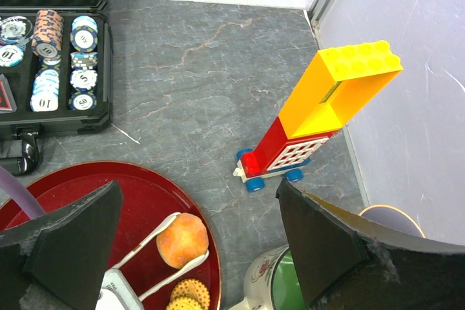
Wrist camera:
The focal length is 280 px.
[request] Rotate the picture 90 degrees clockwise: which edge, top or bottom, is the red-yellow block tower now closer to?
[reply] bottom
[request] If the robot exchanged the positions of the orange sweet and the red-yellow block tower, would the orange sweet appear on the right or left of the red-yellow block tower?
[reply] right
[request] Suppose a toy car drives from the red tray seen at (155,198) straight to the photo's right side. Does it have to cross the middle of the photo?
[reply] yes
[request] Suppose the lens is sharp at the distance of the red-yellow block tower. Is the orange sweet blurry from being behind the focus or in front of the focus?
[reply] behind the focus
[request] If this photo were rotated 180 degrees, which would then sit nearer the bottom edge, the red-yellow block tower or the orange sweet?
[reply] the red-yellow block tower
